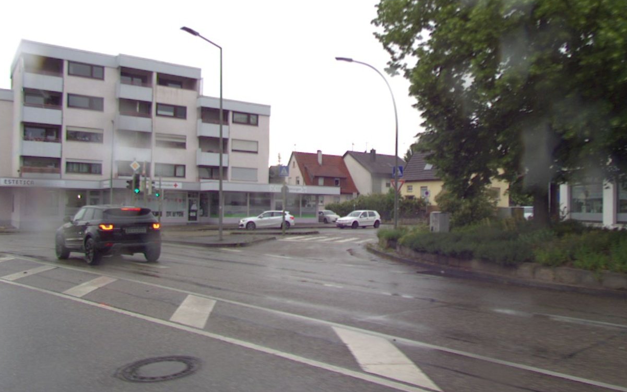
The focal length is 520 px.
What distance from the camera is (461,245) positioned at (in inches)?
541

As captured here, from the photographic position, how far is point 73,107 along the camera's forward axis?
1828 inches

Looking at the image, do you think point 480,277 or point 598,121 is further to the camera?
point 480,277

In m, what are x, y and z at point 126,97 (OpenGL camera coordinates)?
(-16.79, 8.62, -47.74)

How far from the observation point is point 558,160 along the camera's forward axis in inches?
481

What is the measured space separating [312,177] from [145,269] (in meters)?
63.2

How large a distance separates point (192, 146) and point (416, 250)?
38.9 meters

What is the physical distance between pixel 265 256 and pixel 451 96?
333 inches

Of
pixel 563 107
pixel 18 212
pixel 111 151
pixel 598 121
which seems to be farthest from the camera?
pixel 111 151

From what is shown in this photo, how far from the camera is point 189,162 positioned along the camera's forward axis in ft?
167

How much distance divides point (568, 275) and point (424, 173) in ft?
156

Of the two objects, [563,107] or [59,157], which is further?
[59,157]

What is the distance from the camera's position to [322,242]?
1041 inches

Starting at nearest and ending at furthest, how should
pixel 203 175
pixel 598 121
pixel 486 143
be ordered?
1. pixel 598 121
2. pixel 486 143
3. pixel 203 175

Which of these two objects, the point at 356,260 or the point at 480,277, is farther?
the point at 356,260

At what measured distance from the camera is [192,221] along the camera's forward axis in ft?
161

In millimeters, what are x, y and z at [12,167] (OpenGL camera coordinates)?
(-27921, 2549, -49839)

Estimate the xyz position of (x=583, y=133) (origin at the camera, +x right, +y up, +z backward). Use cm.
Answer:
(693, 155, -1301)

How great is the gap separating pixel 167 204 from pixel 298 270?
3509 cm

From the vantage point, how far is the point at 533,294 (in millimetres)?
11400

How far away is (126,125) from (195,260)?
35.3 meters

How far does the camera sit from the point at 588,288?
9.86 metres

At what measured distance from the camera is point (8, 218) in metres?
49.8
